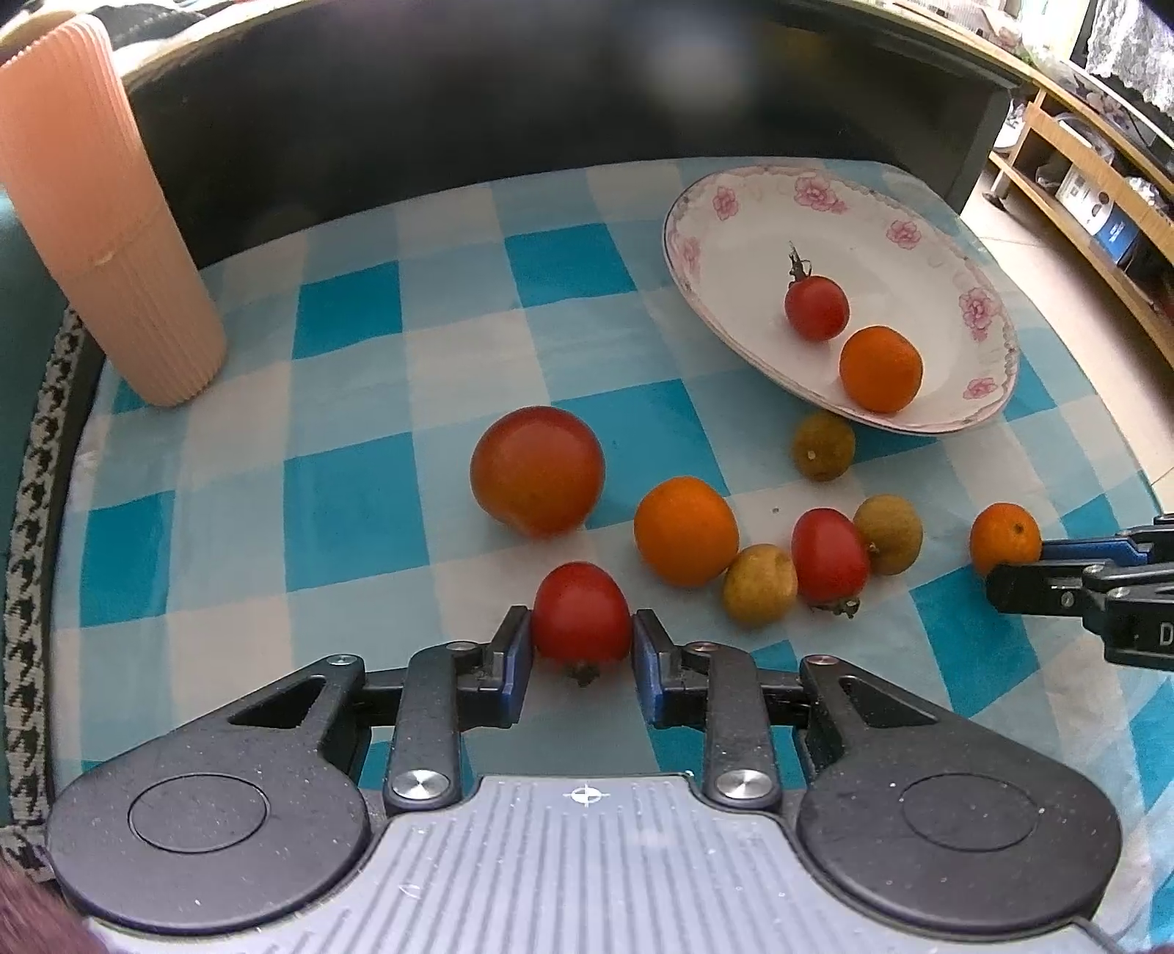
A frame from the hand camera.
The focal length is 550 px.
If the small red tomato at <829, 555> were stacked directly on top of the large orange-red tomato at <536, 468>, which way would the small red tomato at <829, 555> have to shift sideways in the image: left or right?

left

Where, right or left, would the small red tomato at <829, 555> be in a left-right mirrored copy of the picture?

left

